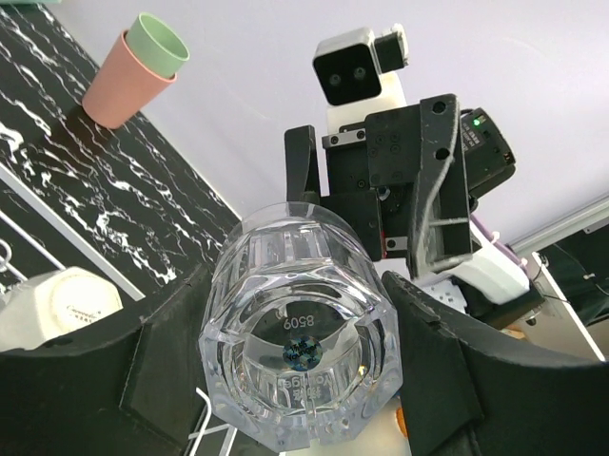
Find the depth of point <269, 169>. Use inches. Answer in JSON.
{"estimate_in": 30.0}

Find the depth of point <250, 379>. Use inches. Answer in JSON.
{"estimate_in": 4.7}

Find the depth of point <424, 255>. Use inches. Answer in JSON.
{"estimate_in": 6.8}

